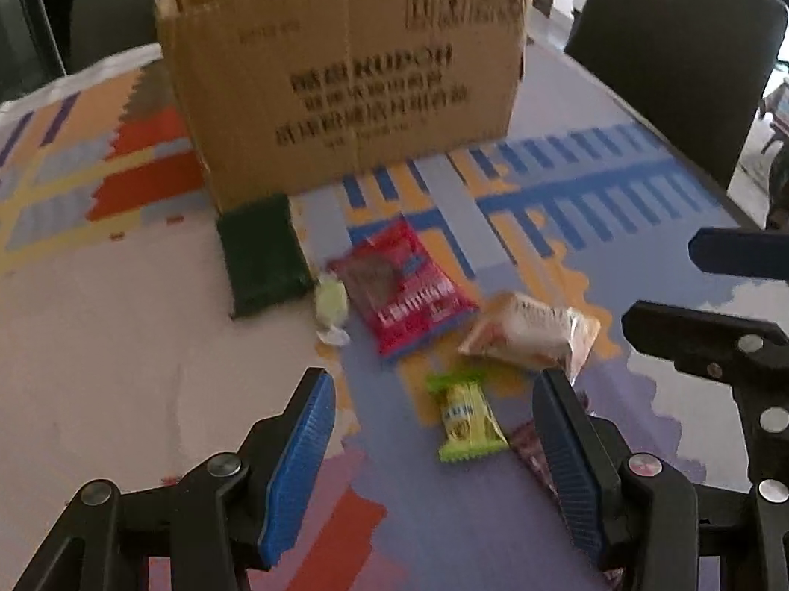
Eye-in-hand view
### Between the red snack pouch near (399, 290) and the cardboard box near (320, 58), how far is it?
0.139 metres

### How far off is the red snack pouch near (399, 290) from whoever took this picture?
0.241 metres

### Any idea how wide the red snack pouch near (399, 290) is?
0.049 metres

